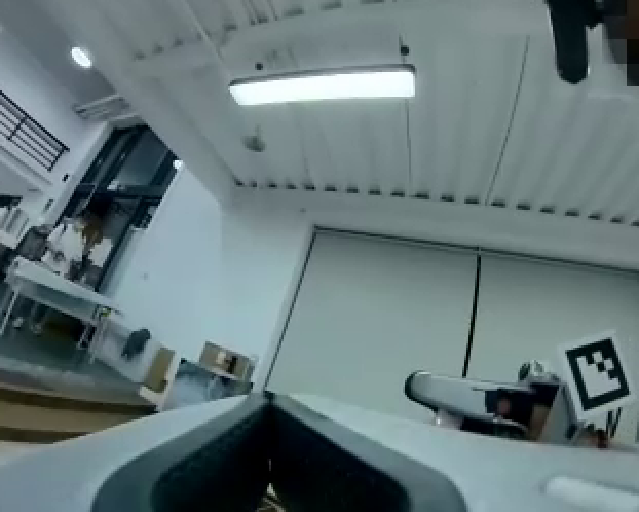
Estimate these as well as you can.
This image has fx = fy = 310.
Is the point at (x=214, y=184) set back farther from the camera than the point at (x=366, y=147)?
1: Yes
2: No
=> 1
What depth does the camera see the point at (x=422, y=311) at?
1: 9.5 feet
2: 5.2 feet
=> 1
Kindly provide the distance between the point at (x=72, y=303) and the point at (x=379, y=364).
1: 21.0 feet
2: 10.6 feet
=> 2
Could you estimate how far the point at (x=216, y=190) is from the camera?
1: 24.4 feet
2: 2.6 feet
3: 11.5 feet
4: 5.5 feet
=> 3
How far from the point at (x=190, y=229) is the point at (x=422, y=311)?
1: 20.8 feet
2: 2.1 feet
3: 9.7 feet
4: 4.5 feet
=> 3
What is the distance between the point at (x=214, y=184) and the point at (x=216, y=190), measured point to point?
1: 0.6 feet
2: 1.1 feet
3: 0.3 feet
4: 2.1 feet
=> 3
What distance is the point at (x=379, y=364) from the camera at?
1: 9.1 feet
2: 5.4 feet
=> 1
